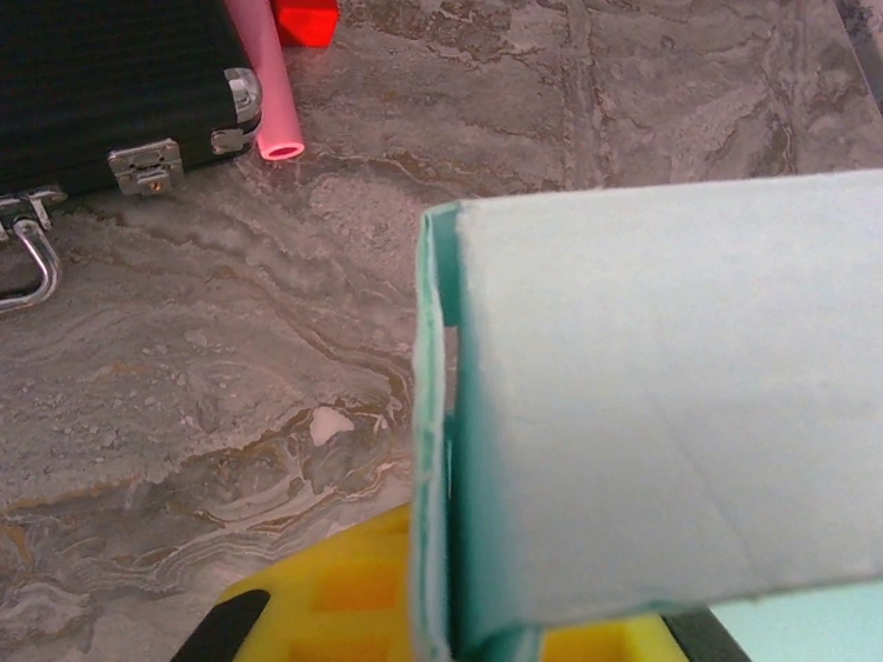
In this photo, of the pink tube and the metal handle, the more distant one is the pink tube.
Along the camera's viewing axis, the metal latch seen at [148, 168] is 23 centimetres out.
